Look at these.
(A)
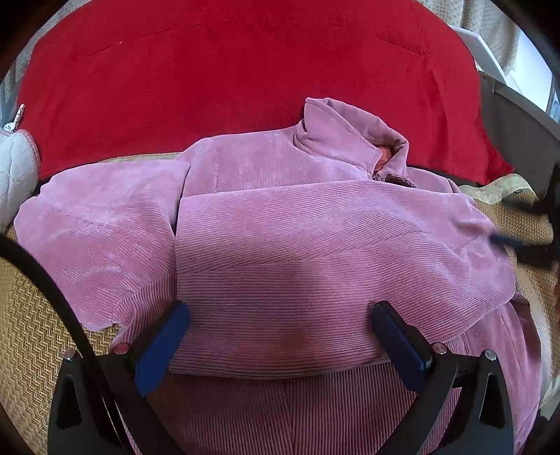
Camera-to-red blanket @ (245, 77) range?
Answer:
I'd estimate 23.6 centimetres.
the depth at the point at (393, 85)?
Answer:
24.6 centimetres, roughly.
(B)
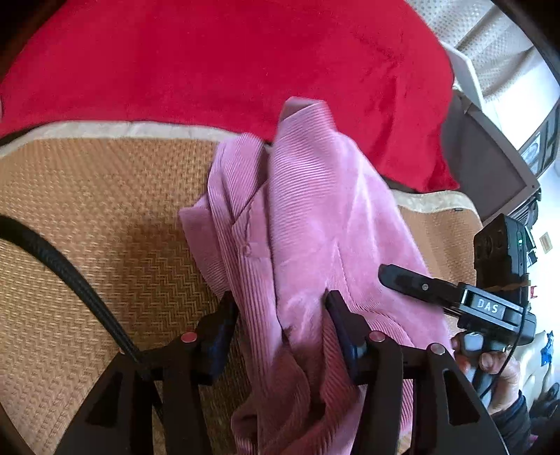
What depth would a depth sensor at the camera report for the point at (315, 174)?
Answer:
It's 12.3 centimetres away.
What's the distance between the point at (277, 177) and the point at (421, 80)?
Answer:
Straight line: 50.7 centimetres.
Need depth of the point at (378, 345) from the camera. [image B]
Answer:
I'd estimate 7.0 centimetres.
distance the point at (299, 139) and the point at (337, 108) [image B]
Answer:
Roughly 26.6 centimetres in a straight line.
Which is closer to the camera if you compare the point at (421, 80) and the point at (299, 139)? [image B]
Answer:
That would be the point at (299, 139).
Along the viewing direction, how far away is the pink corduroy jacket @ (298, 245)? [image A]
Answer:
The camera is 13.2 centimetres from the pink corduroy jacket @ (298, 245).
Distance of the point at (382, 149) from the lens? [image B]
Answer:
Close to 38.7 centimetres.
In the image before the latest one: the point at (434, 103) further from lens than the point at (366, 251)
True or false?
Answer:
True.
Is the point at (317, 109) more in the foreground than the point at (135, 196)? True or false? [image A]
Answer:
False.
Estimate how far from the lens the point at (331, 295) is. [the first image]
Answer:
11.3 centimetres from the camera.
